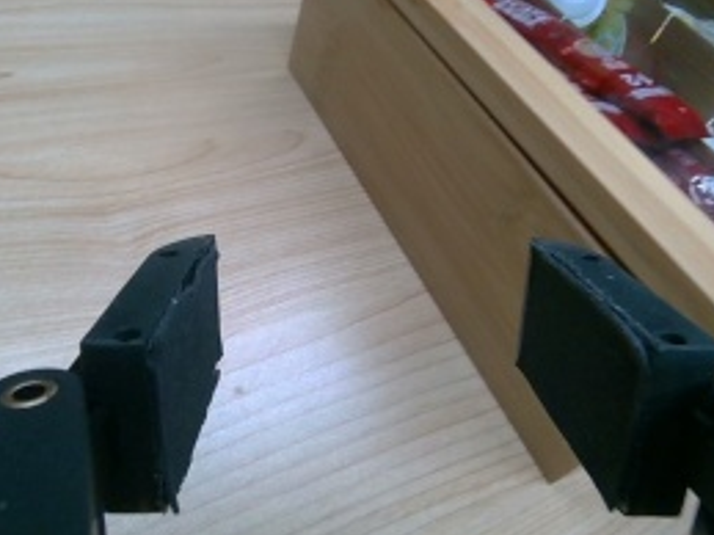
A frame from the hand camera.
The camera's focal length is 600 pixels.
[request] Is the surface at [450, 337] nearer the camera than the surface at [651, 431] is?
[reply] No.
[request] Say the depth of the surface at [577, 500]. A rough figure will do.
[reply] 203 mm.
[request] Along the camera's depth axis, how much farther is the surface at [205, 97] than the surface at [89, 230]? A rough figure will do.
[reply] 63 mm.
